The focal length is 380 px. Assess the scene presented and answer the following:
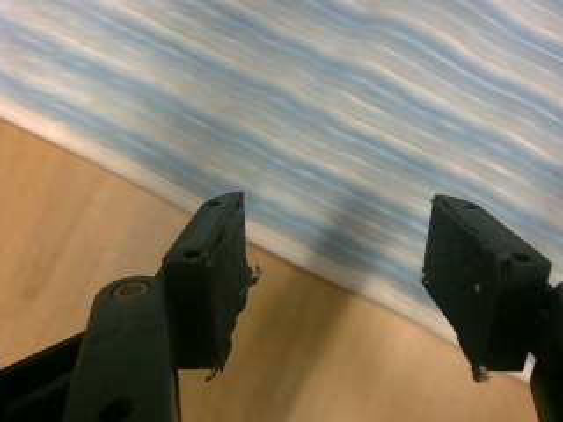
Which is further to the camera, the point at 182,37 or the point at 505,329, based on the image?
the point at 182,37

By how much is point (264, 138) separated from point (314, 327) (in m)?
0.075

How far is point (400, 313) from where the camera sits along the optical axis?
143mm

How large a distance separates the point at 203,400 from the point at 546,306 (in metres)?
0.131

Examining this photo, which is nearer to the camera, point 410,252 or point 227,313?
point 227,313

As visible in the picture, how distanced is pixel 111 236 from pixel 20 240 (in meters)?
0.039

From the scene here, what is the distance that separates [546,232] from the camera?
136 millimetres

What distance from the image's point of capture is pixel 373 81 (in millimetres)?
140

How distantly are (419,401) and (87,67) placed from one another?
18.3 centimetres

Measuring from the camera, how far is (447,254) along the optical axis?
0.088 meters

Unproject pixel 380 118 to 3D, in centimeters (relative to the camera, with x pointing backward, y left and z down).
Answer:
(-14.0, -3.7, -3.4)

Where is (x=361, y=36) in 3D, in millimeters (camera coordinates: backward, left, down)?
(-139, -30, -65)

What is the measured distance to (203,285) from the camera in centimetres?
7.2

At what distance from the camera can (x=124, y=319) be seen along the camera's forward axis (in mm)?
64

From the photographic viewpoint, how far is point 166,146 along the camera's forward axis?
150 mm

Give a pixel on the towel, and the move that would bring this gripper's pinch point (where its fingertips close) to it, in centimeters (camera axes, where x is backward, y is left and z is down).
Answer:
[414, 106], offset (-2.6, -3.3, -4.6)

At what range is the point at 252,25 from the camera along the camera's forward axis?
0.143 meters

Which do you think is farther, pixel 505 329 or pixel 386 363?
pixel 386 363
